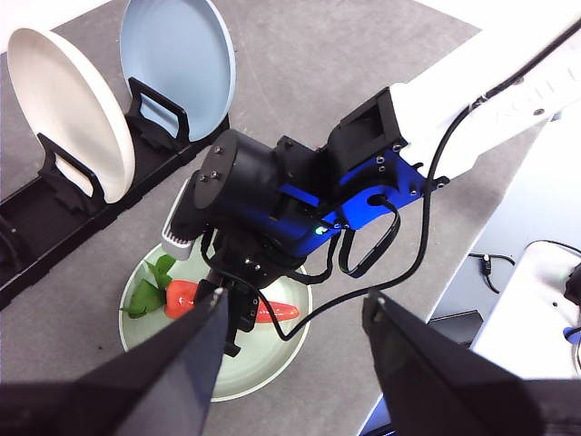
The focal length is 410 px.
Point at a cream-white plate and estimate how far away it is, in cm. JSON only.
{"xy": [64, 109], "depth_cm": 49.0}
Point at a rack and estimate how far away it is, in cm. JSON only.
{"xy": [36, 218], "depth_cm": 50.8}
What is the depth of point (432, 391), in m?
0.083
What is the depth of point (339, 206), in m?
0.273
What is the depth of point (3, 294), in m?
0.442
